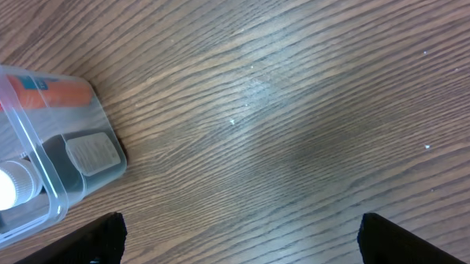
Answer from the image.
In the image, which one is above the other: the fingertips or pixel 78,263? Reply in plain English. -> In the image, the fingertips are above pixel 78,263.
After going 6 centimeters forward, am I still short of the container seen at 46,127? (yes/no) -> yes
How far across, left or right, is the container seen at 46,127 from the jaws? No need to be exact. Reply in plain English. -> Something like 15 centimeters to the left.
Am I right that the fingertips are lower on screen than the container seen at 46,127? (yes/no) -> Yes.
